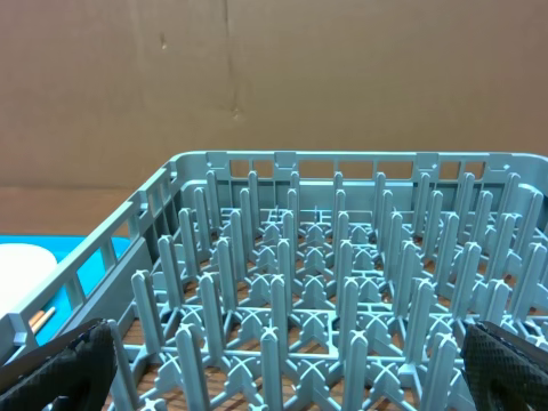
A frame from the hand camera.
### How far does pixel x=230, y=177 lie from the point of view of this shot?
The z-distance from the camera to pixel x=230, y=177 is 52.1 centimetres.

### What's the distance to pixel x=357, y=128 from the camera position?
Pixel x=357, y=128 is at a depth of 58.3 centimetres.

### Using depth, how far is pixel x=357, y=128 from pixel x=513, y=59?
In the real scene, pixel x=357, y=128 and pixel x=513, y=59 are separated by 23.8 centimetres, point to point.

